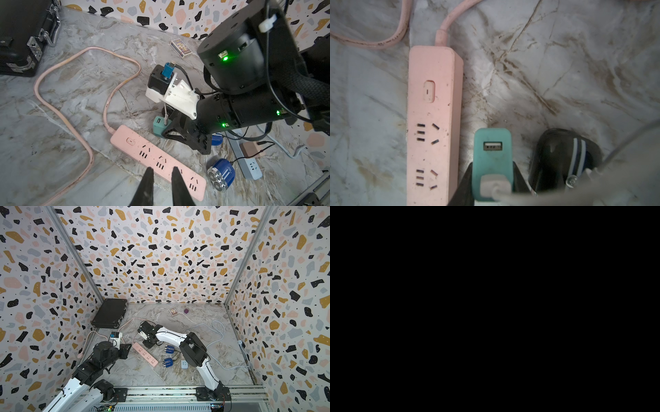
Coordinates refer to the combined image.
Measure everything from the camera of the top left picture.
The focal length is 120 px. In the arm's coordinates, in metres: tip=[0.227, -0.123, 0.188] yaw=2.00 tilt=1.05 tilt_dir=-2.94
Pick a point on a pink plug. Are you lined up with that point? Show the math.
Pink plug: at (251, 148)
Going straight down, the gripper lands at: (131, 178)
Gap right in the image ≈ 0.304 m
Gap up in the image ≈ 0.064 m
Image right, in the arm's axes = (cos(yaw), sin(yaw)) = (cos(2.00), sin(2.00)) = (-0.416, 0.909)
Image up, in the arm's axes = (-sin(yaw), cos(yaw)) = (-0.909, -0.416)
Move = gap right · image right + gap up · image up = 0.304 · (-0.416, 0.909) + 0.064 · (-0.909, -0.416) = (-0.185, 0.250) m
Goal = tip + move = (0.227, -0.123) + (-0.185, 0.250) = (0.042, 0.127) m
Length of the move = √((-0.185)² + 0.250²) = 0.311 m
Lined up (within 0.02 m)? 0.311 ≥ 0.02, so no
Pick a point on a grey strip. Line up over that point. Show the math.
Grey strip: at (253, 171)
Going straight down, the gripper lands at: (131, 178)
Gap right in the image ≈ 0.328 m
Gap up in the image ≈ 0.015 m
Image right, in the arm's axes = (cos(yaw), sin(yaw)) = (cos(2.00), sin(2.00)) = (-0.416, 0.909)
Image up, in the arm's axes = (-sin(yaw), cos(yaw)) = (-0.909, -0.416)
Move = gap right · image right + gap up · image up = 0.328 · (-0.416, 0.909) + 0.015 · (-0.909, -0.416) = (-0.150, 0.292) m
Goal = tip + move = (0.227, -0.123) + (-0.150, 0.292) = (0.077, 0.169) m
Length of the move = √((-0.150)² + 0.292²) = 0.328 m
Already lined up (within 0.02 m)? 0.328 ≥ 0.02, so no
